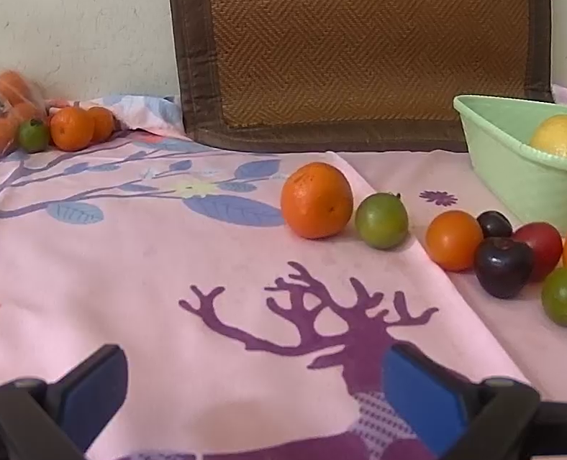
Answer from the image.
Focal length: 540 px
More than 4 inches between the camera and the green fruit at (382, 220)?
Answer:
Yep
camera to the pink printed cloth at (105, 280) distance pls
No need to be exact.
Answer:
About 10 inches from the camera.
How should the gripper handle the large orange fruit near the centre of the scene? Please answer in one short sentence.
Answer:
Grasp it gently around its sides to avoid bruising it or causing it to roll.
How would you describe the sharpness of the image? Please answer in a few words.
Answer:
Somewhat soft, with limited fine detail
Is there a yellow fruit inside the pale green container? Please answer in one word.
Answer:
Yes
Depth comparison between the spot at pixel (535, 156) and the spot at pixel (152, 116): which is farther?
Answer:
The spot at pixel (152, 116) is further.
